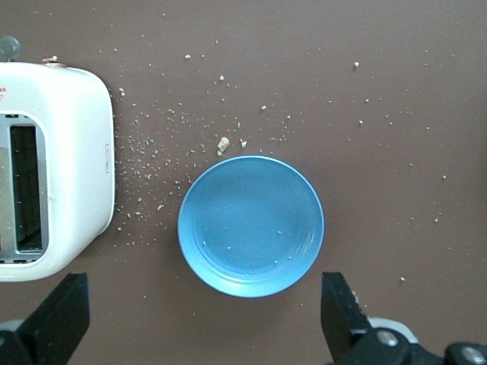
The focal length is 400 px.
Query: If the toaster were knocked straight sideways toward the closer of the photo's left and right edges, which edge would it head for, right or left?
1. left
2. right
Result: 1
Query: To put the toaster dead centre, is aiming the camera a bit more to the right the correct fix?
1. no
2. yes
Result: 1
